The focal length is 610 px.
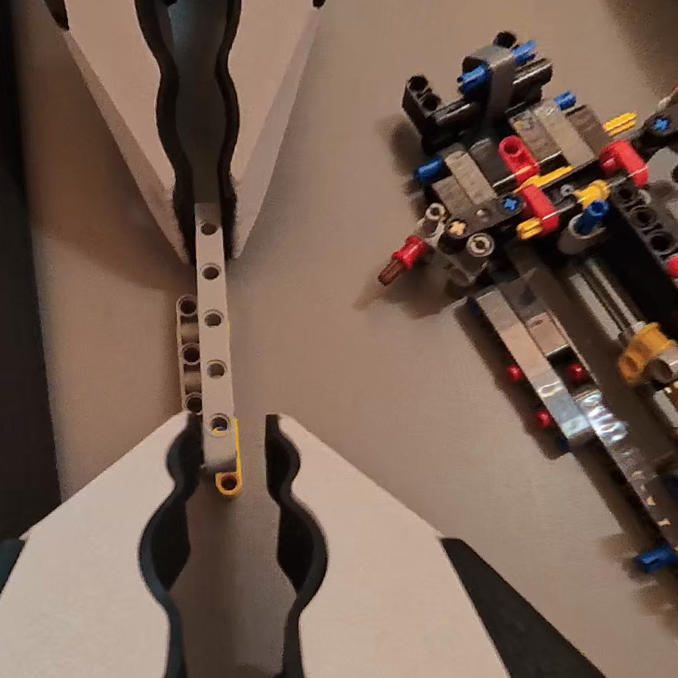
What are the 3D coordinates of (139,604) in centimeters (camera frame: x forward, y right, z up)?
(7.3, -2.7, -3.6)

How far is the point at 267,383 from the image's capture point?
0.189 meters

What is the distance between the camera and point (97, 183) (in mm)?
214

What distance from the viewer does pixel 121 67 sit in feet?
0.558

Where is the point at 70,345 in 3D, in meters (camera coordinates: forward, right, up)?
(0.187, -0.085, -0.003)

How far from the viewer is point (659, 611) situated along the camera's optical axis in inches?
6.73

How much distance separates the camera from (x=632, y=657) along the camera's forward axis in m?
0.164

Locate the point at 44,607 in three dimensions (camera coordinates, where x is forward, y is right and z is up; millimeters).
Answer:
(71, -39, -36)

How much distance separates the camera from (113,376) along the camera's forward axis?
184mm

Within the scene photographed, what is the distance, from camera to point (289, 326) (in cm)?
19.8

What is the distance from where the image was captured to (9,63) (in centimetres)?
22.5

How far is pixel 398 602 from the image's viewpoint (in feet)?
0.261
